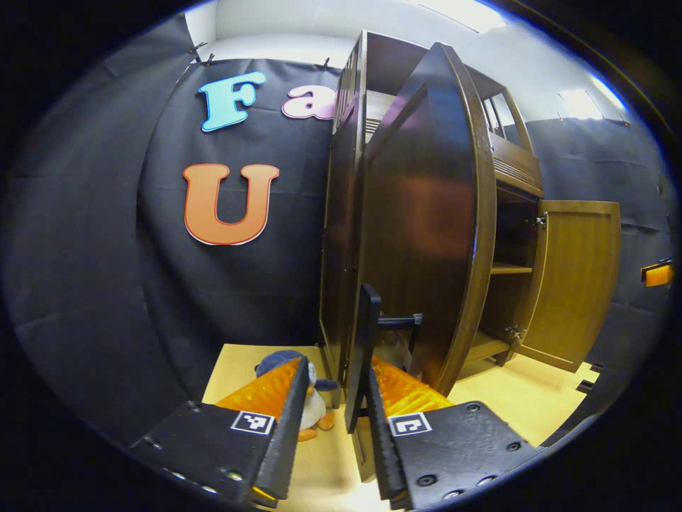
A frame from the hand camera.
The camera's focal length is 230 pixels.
[request] Okay, how far behind pixel column 343, row 364 does pixel column 179, row 272 sit? In mm, please. Roughly is fine. Digits only.
[reply] 228
[request] Can you tell how far pixel column 304, row 208 is from the camera? In mm, please. Roughly is fine. Digits only.
[reply] 698
[request] For my depth test, please say which of pixel column 275, row 135 and pixel column 505, row 146 is the farther object.
[reply] pixel column 275, row 135
[request] Given pixel column 374, row 317 and pixel column 230, row 280, return the one farther from the camera.
[reply] pixel column 230, row 280
